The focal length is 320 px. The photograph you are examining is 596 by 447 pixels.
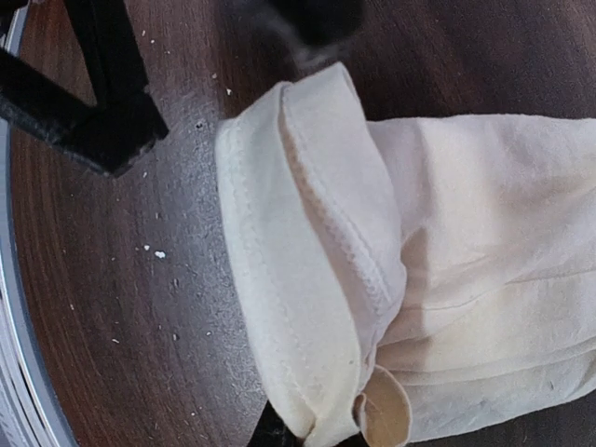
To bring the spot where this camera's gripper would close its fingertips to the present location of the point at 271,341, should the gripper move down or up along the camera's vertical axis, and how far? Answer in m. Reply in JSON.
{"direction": "up", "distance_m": 0.030}

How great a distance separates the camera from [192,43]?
0.108 m

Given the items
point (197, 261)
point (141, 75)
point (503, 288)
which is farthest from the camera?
point (197, 261)

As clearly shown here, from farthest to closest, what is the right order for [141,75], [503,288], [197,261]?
[197,261]
[503,288]
[141,75]

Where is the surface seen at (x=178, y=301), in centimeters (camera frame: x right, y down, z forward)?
(-4.6, 3.0, 11.0)

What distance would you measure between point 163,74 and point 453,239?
0.121 m

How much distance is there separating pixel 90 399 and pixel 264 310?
5.82 inches

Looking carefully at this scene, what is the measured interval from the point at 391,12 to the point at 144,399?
18.7cm

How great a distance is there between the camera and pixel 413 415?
0.082 meters

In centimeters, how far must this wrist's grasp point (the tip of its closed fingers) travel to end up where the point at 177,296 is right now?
5.8

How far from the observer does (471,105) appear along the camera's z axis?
86 millimetres

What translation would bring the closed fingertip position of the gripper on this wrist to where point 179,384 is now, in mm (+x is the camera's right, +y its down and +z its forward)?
(-52, 12, 19)

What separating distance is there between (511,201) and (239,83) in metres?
0.097

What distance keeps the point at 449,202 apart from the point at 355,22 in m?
0.069

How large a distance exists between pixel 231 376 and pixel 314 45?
12.2 cm

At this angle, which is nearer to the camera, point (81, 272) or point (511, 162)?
point (511, 162)

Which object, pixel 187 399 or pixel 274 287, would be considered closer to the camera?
pixel 274 287

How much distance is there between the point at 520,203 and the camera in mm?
78

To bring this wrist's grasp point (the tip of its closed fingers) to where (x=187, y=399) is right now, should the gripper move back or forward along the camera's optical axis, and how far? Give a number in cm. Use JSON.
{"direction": "forward", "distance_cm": 1.8}

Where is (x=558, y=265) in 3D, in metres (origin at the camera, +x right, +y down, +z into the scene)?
(0.079, 0.014, 0.075)

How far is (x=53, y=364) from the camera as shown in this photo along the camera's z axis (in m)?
0.132

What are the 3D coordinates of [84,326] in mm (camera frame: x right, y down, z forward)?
(-107, 51, 123)

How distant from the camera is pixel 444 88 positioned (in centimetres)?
8.8

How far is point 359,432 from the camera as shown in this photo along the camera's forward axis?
6.1 cm

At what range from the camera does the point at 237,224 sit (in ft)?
0.204

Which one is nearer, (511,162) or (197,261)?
(511,162)

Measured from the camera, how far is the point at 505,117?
7.7cm
